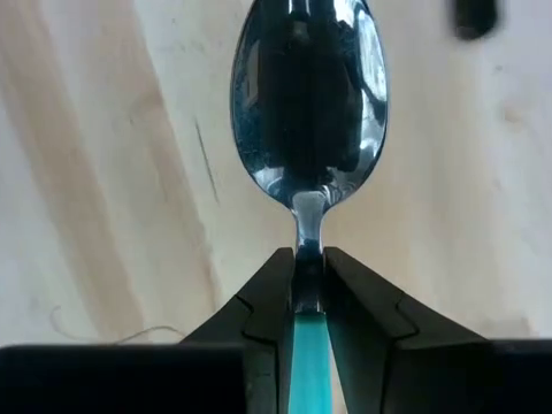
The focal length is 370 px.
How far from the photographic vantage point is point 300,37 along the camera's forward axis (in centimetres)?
8.6

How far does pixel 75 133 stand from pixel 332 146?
0.454 ft

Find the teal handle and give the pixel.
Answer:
(308, 344)

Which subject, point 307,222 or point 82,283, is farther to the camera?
point 82,283

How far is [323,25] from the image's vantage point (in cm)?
8.6

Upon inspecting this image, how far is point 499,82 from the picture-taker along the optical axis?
153 millimetres

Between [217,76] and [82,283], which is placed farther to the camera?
[82,283]

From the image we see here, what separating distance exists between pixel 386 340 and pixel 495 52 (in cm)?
14.1

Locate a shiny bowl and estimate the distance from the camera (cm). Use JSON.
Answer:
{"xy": [308, 98], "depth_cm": 8.9}

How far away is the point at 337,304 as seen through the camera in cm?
9.3

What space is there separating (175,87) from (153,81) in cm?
1.1

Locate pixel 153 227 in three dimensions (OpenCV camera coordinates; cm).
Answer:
(-5.8, 1.0, 17.8)

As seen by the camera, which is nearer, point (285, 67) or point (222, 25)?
point (285, 67)

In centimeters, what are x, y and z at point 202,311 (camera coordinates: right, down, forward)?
(-3.5, 5.0, 18.2)

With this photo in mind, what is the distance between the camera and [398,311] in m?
0.070

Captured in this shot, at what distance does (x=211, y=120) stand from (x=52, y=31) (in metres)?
0.084

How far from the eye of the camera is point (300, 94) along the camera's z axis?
8.9 cm

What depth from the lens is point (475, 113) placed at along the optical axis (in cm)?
15.5

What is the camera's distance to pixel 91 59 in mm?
170
